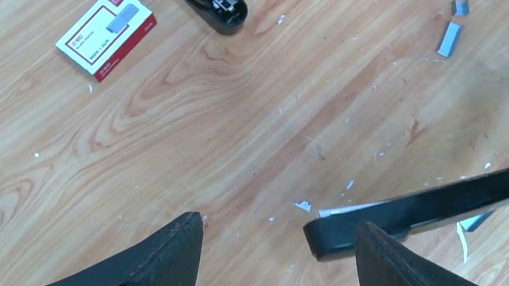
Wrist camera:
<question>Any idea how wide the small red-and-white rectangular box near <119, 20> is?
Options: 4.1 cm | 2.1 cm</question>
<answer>4.1 cm</answer>
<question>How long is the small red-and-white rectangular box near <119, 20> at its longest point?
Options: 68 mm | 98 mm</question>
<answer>68 mm</answer>
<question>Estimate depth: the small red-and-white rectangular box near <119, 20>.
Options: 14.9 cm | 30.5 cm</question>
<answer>30.5 cm</answer>
